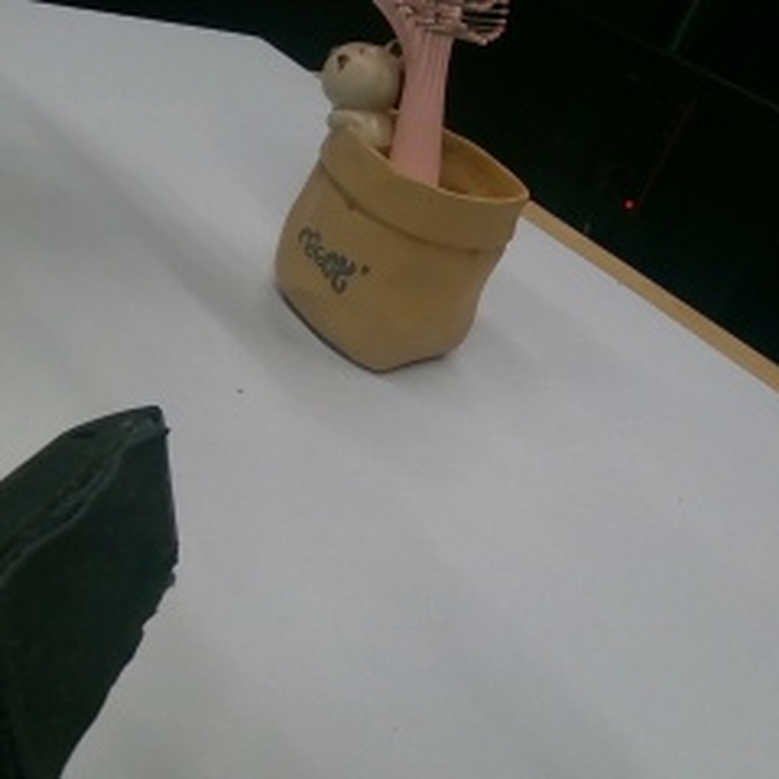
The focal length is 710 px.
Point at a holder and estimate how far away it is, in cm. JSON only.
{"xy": [391, 241], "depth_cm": 24.3}
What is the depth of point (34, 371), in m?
0.210
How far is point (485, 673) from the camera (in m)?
0.180
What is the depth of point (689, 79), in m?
1.094
